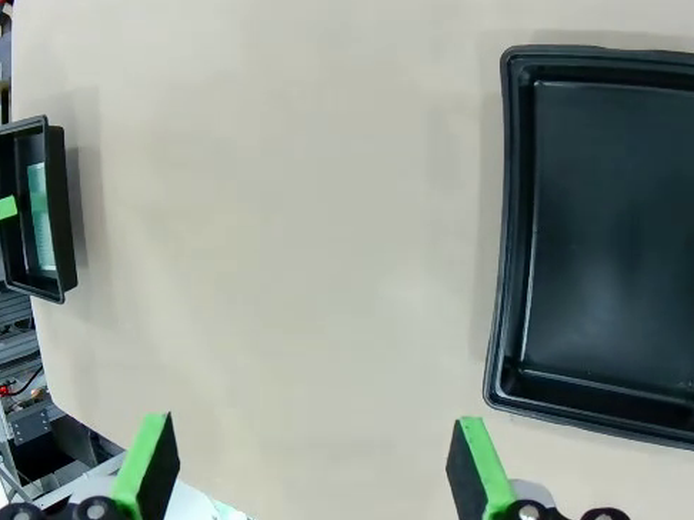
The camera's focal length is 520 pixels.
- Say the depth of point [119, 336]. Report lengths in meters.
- 0.50 m
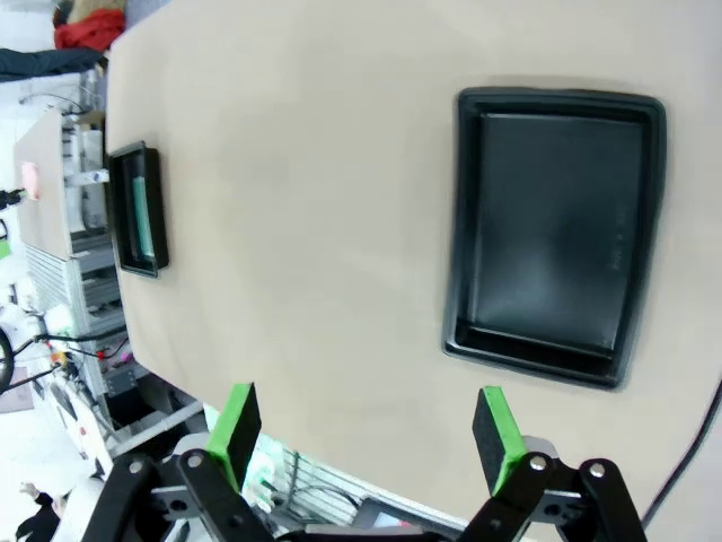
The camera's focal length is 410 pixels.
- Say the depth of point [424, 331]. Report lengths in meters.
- 0.34 m
